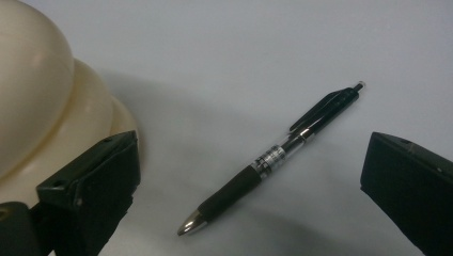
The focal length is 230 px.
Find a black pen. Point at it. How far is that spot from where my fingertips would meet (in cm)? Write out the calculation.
Where the fingertips would meet: at (244, 141), depth ≈ 11.2 cm
Black pen: at (272, 157), depth ≈ 13.6 cm
Ahead = object depth − fingertip depth = 13.6 − 11.2 = 2.4 cm
Right of the fingertips ≈ 1.9 cm
Down from the fingertips ≈ 1.1 cm
Distance = √(ahead² + right² + down²) = √(2.4² + 1.9² + 1.1²) = 3.3 cm
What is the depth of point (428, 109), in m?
0.146
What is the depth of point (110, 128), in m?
0.124
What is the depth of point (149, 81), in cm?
19.7
